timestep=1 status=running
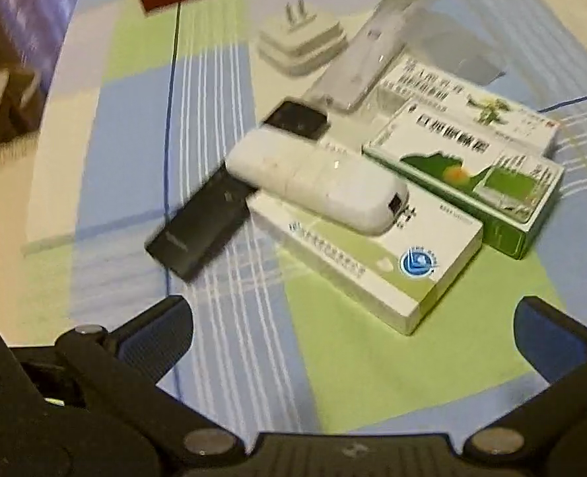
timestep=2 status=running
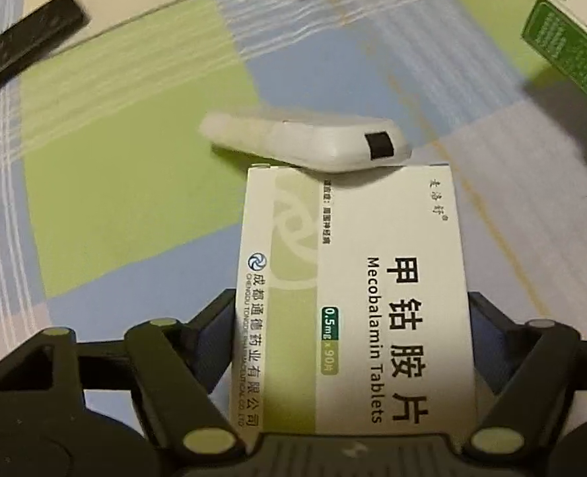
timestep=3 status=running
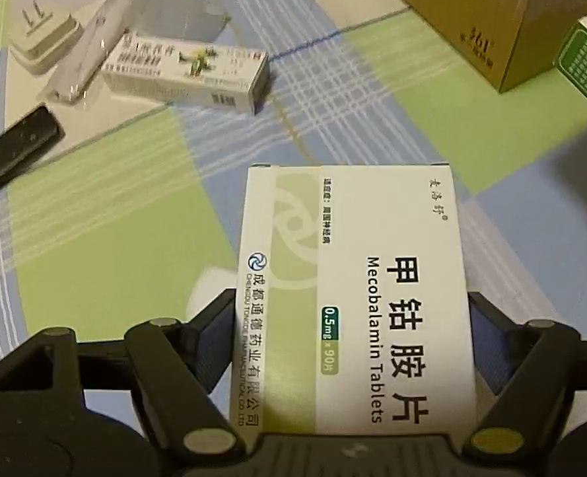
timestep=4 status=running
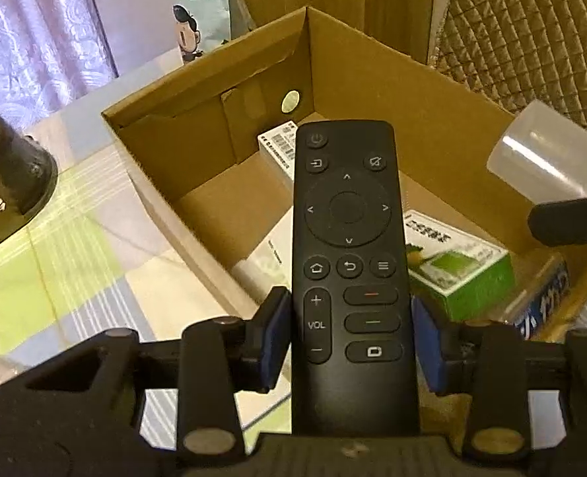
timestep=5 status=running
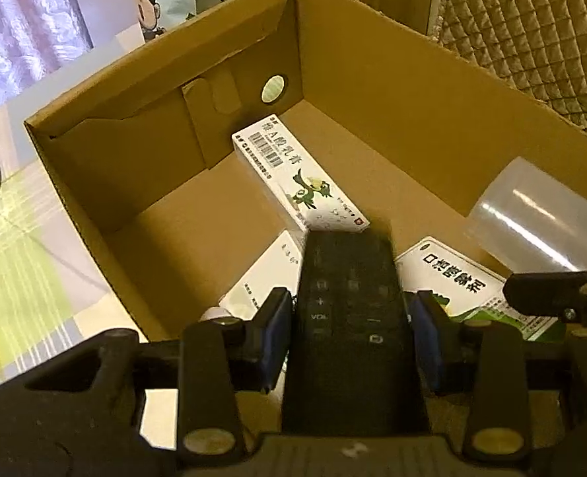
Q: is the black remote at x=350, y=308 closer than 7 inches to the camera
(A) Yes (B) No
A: (A) Yes
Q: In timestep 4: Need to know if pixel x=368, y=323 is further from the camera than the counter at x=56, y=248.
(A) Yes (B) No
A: (B) No
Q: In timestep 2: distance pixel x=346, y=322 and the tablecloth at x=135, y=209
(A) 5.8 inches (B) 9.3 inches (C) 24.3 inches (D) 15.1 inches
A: (A) 5.8 inches
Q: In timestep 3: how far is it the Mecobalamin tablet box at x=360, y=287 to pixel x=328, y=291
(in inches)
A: 0.4 inches
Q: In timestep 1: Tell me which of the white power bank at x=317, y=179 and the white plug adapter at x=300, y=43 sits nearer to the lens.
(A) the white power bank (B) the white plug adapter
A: (A) the white power bank
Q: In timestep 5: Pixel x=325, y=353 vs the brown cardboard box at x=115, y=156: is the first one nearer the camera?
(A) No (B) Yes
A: (B) Yes
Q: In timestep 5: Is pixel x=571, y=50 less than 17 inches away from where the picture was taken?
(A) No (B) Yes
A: (A) No
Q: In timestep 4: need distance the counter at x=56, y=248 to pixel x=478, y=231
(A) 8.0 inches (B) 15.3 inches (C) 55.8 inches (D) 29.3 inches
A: (B) 15.3 inches
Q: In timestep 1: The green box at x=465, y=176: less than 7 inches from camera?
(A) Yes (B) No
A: (B) No
